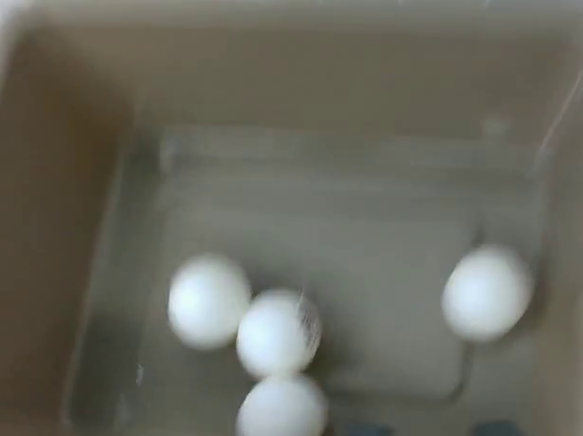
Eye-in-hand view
<question>Suppose a gap were cut just big enough for the printed white ball at (487, 293) to drop through. Could the box at (330, 141) be dropped through it?
a. no
b. yes</question>
<answer>a</answer>
<question>Which side of the printed white ball at (487, 293), left or right in the camera view, faces away from the plain ball at (284, 408)?
a. left
b. right</question>
<answer>b</answer>
<question>Reading the scene right to left like a line of text, which comes first, the plain ball at (284, 408) or the printed white ball at (487, 293)?
a. the plain ball
b. the printed white ball</question>
<answer>b</answer>
<question>If told to leave out the narrower object, which of the box at (330, 141) or the printed white ball at (487, 293) would you keep?
a. the box
b. the printed white ball</question>
<answer>a</answer>
<question>After rotating the image 180 degrees, would the plain ball at (284, 408) be shown higher than the printed white ball at (487, 293)?
a. no
b. yes</question>
<answer>b</answer>
